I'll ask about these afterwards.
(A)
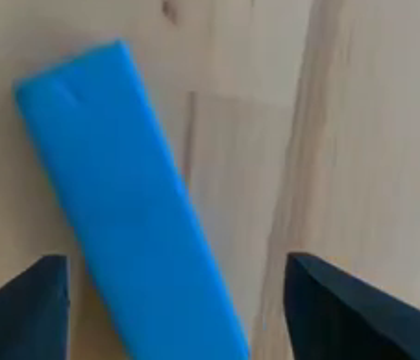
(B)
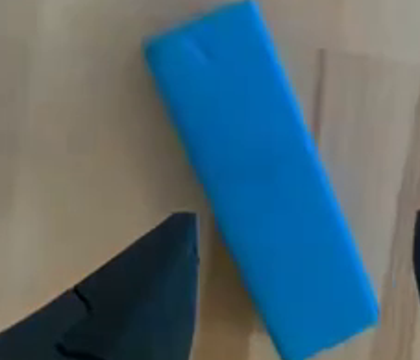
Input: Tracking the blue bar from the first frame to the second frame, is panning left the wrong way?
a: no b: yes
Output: b
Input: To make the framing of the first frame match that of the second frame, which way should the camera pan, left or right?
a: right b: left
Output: b
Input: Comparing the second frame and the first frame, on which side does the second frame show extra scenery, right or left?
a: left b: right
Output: a
